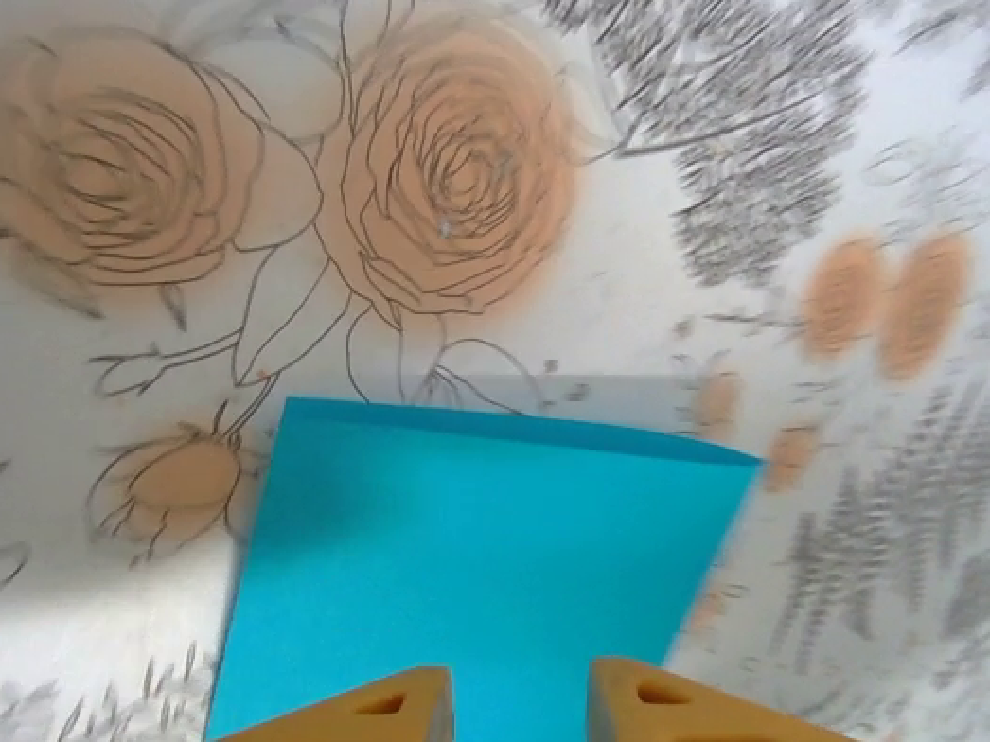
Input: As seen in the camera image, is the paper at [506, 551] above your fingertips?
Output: Yes.
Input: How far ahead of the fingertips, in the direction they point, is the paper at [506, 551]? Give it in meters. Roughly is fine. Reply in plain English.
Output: Projected onto the approach axis, the distance from the fingertips to the paper at [506, 551] comes to 0.04 m.
